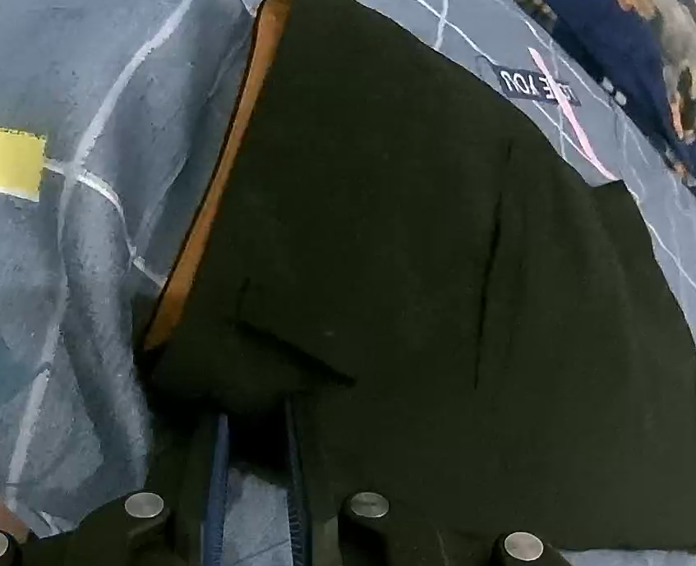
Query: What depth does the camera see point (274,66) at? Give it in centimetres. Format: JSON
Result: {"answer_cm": 13.6}
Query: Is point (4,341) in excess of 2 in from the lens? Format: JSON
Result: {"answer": true}
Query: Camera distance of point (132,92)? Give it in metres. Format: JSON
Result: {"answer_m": 0.121}
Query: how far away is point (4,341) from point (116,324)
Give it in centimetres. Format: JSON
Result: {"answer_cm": 3.0}
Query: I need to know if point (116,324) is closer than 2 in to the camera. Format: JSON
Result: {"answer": false}
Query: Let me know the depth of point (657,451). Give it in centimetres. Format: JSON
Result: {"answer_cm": 26.7}
